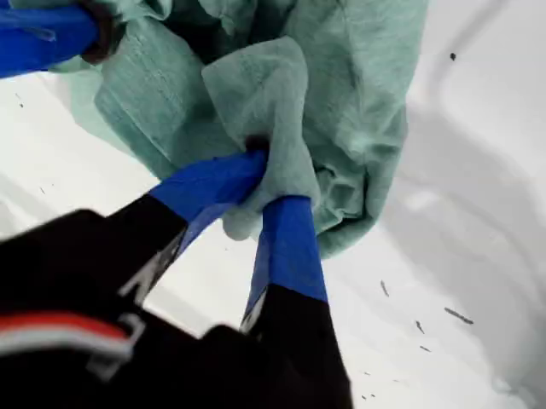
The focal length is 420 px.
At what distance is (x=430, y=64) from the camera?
18.0 centimetres

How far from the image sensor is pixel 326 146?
0.179 m
